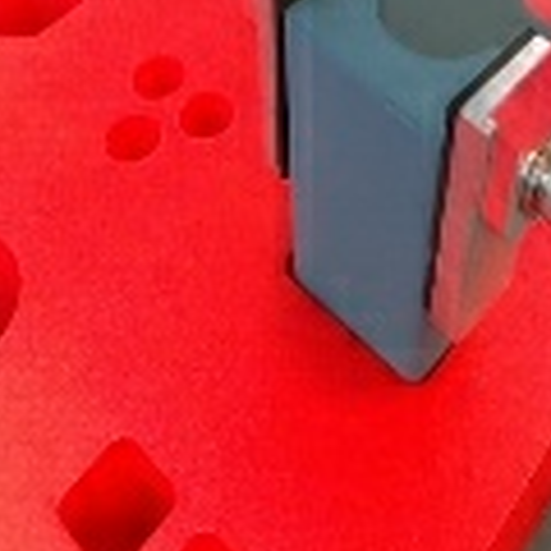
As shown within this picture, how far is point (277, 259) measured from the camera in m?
0.171

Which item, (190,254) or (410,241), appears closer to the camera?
(410,241)

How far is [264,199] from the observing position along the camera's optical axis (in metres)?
0.182

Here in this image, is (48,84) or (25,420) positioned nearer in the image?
(25,420)

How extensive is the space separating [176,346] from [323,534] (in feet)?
0.155

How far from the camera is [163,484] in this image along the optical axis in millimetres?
146

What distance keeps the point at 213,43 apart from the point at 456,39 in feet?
0.396

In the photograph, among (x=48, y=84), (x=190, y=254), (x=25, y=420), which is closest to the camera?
(x=25, y=420)

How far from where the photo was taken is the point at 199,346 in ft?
0.524

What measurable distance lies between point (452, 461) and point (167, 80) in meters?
0.122

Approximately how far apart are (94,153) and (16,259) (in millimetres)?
31

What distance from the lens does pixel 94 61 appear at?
215 mm

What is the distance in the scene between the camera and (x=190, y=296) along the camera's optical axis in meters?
0.168

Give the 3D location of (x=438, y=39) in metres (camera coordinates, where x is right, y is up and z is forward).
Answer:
(0.066, 0.071, 0.293)

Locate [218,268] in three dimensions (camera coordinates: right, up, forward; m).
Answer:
(-0.013, 0.001, 0.171)

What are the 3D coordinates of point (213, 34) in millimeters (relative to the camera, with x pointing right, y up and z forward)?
(-18, 53, 218)

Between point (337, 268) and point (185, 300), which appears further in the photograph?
point (185, 300)

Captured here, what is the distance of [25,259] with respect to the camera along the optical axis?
0.177 metres

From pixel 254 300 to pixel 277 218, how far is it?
0.067 ft

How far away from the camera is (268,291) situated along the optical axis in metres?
0.166

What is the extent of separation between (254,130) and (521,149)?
10.2 cm

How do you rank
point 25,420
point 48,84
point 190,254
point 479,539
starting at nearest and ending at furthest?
1. point 479,539
2. point 25,420
3. point 190,254
4. point 48,84

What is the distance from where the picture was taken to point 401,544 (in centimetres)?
13.3
